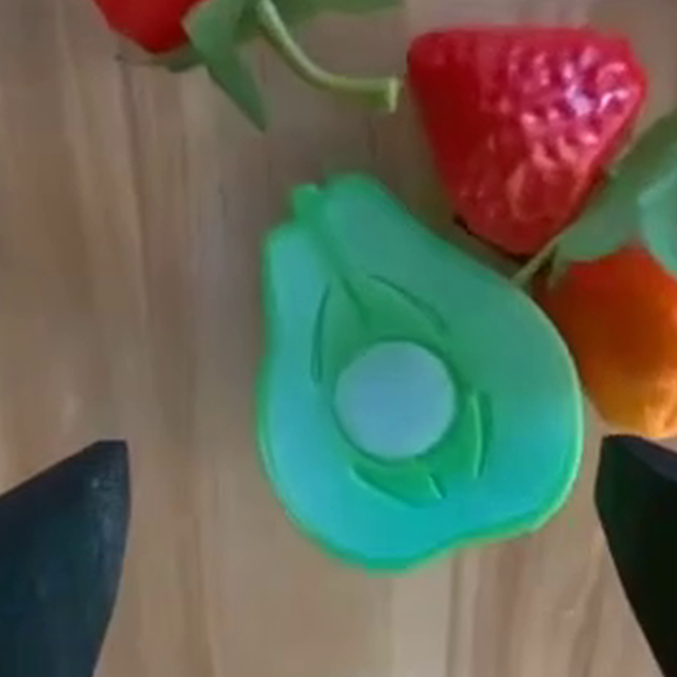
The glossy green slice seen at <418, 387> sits 12 centimetres from the camera.
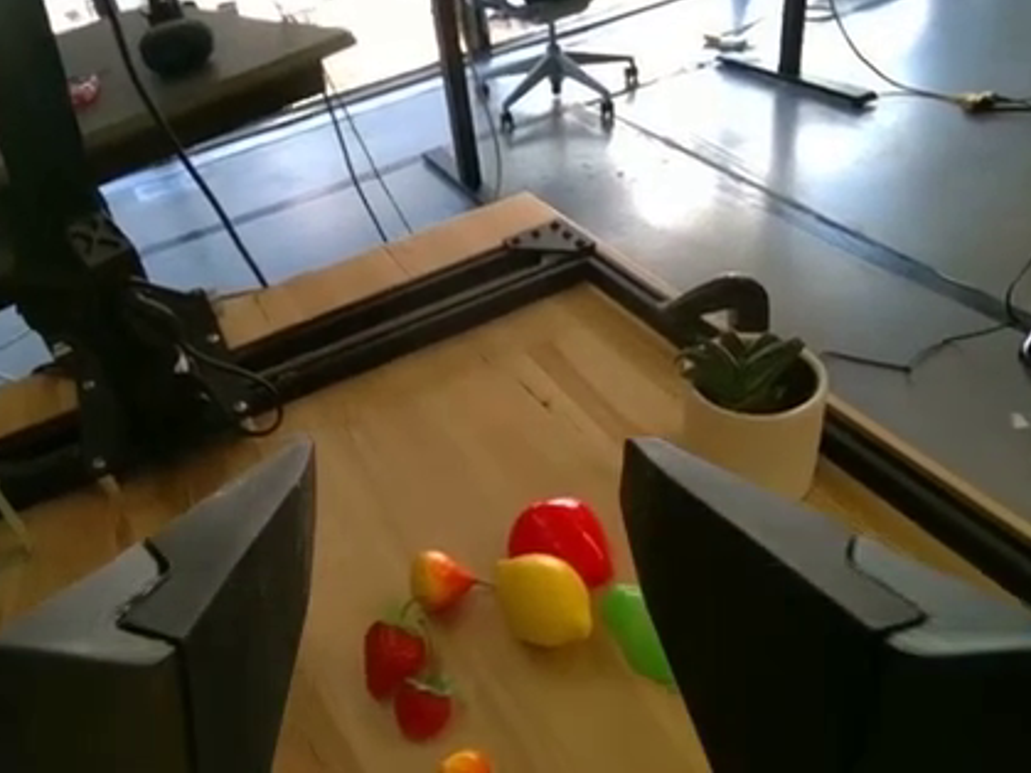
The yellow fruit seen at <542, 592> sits 40 centimetres from the camera.
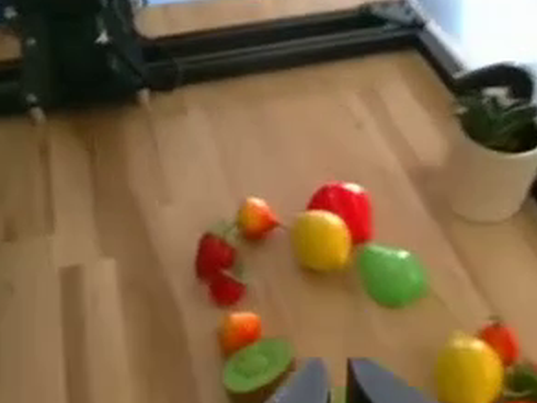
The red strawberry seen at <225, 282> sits 45 centimetres from the camera.
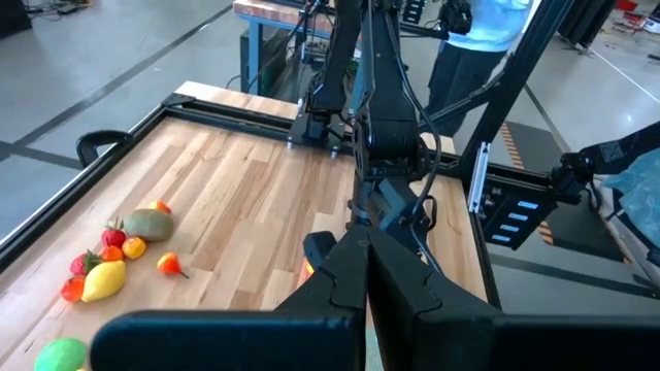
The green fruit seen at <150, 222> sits 52 centimetres from the camera.
